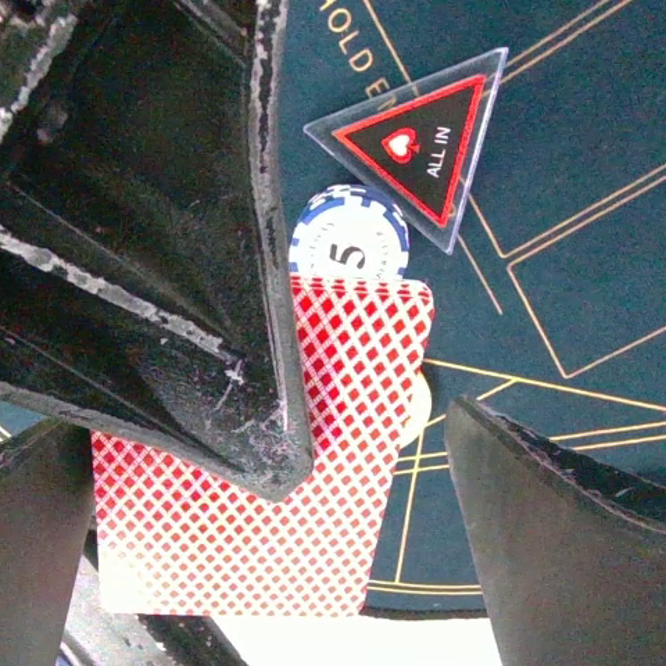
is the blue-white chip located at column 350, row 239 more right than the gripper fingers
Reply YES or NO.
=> YES
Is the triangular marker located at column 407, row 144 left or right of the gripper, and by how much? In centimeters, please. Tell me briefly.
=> For the triangular marker located at column 407, row 144: 4.7 centimeters to the right.
